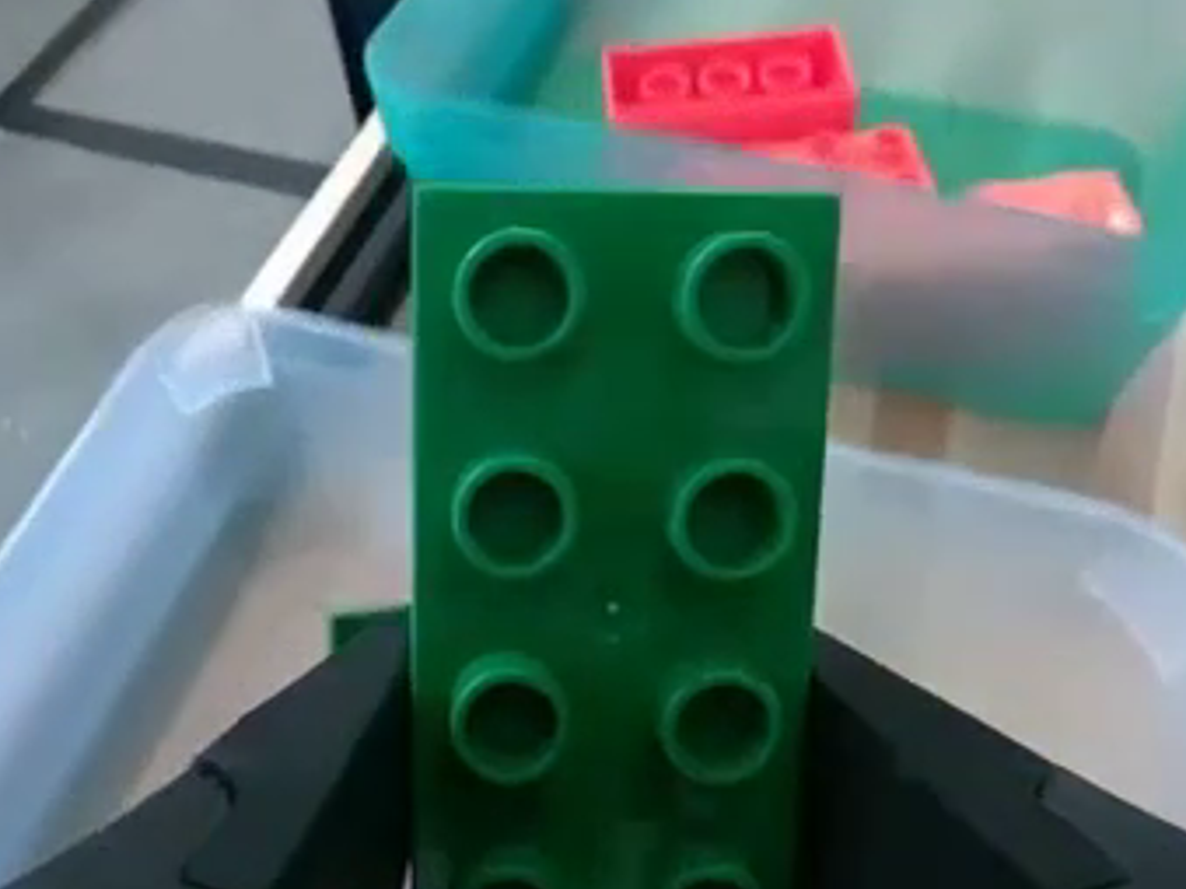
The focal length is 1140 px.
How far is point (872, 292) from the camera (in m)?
0.241
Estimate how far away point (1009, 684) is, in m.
0.221
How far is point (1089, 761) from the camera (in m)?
0.211
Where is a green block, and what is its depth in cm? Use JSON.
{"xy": [617, 309], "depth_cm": 8.4}
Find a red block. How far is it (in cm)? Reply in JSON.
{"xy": [757, 89], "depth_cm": 30.3}
